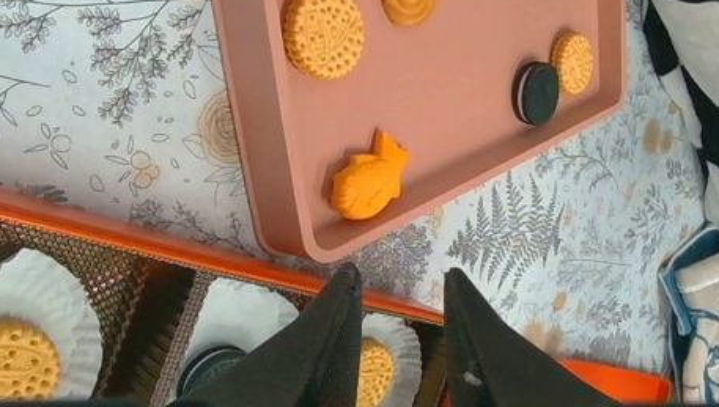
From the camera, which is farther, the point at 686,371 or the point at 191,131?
the point at 686,371

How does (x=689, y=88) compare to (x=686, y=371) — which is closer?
(x=689, y=88)

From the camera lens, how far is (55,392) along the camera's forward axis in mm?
311

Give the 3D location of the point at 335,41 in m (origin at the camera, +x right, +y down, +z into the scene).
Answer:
(-0.012, -0.085, 0.354)

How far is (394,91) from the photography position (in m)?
0.404

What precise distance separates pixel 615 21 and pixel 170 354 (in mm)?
426

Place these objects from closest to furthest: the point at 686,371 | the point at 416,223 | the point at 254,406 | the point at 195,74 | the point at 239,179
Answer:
the point at 254,406, the point at 195,74, the point at 239,179, the point at 416,223, the point at 686,371

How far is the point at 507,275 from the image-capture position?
556mm

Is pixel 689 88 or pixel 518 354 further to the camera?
pixel 689 88

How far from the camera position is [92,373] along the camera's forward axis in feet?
1.044

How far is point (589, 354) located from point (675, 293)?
0.168 meters

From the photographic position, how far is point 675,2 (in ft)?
1.760

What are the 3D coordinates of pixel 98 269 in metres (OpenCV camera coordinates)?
(-0.119, 0.030, 0.320)

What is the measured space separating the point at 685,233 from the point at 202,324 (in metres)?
0.650

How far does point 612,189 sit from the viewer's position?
652mm

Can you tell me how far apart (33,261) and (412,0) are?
0.772 feet

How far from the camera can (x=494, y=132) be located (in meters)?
0.477

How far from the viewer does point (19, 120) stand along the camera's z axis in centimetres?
29.1

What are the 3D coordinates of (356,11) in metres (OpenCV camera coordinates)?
(-0.001, -0.102, 0.359)

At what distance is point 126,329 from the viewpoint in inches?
12.97

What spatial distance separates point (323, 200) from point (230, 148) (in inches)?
2.33

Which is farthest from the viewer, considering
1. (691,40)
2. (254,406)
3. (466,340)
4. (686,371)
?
(686,371)

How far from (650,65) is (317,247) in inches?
17.97
